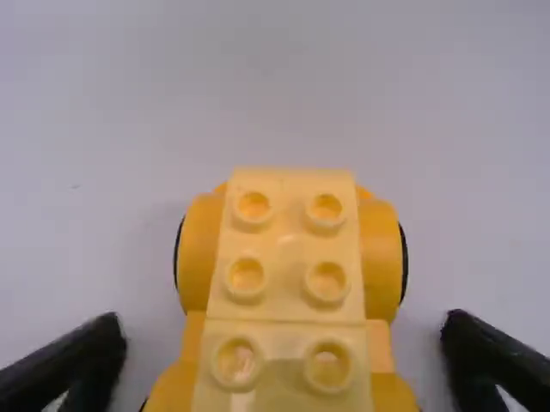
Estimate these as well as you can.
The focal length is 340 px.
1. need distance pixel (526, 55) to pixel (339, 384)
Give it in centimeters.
20.2 cm.
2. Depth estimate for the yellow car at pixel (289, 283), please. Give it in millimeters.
71 mm.
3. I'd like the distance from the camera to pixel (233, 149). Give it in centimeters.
14.3 cm.
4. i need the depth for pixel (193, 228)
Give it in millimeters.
85 mm.
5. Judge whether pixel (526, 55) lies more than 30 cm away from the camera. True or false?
False.
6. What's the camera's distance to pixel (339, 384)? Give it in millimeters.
61 mm.
